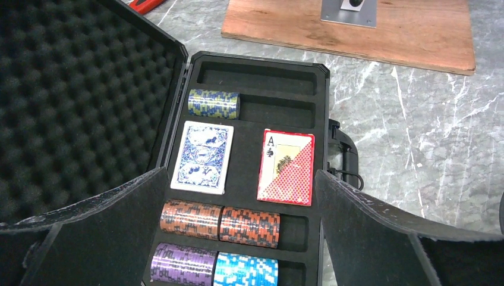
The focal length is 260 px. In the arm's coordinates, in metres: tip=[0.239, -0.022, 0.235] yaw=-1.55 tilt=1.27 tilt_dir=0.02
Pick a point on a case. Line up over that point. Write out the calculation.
Case: at (98, 80)
Spot straight below the gripper: (243, 211)
Gap right in the picture ≈ -0.180 m
Gap up in the picture ≈ 0.146 m
Picture right, in the arm's axes = (cos(yaw), sin(yaw)) = (cos(-1.55), sin(-1.55)) = (0.021, -1.000)
Picture up, in the arm's axes = (-sin(yaw), cos(yaw)) = (1.000, 0.021)
Move = gap right × picture right + gap up × picture up = -0.180 × (0.021, -1.000) + 0.146 × (1.000, 0.021) = (0.142, 0.183) m
Target = tip + move = (0.239, -0.022) + (0.142, 0.183) = (0.381, 0.161) m
Length of the move = √(0.142² + 0.183²) = 0.232 m
Lined up to begin with (within 0.02 m)? 0.232 ≥ 0.02, so no
